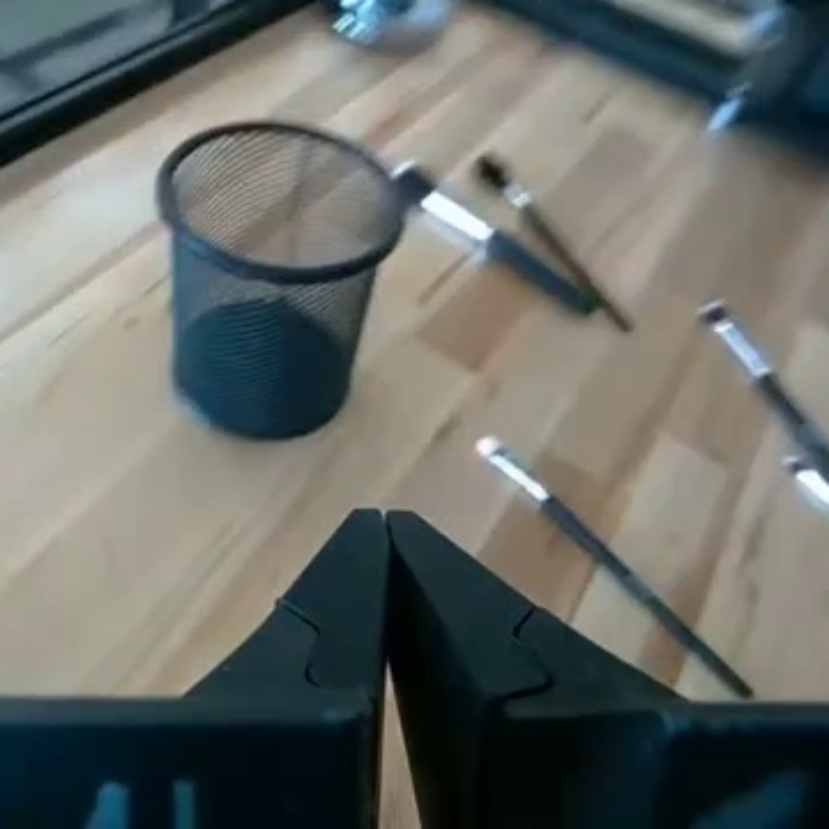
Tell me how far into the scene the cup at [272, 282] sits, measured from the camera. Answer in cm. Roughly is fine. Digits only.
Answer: 24
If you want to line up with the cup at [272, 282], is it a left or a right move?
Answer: left
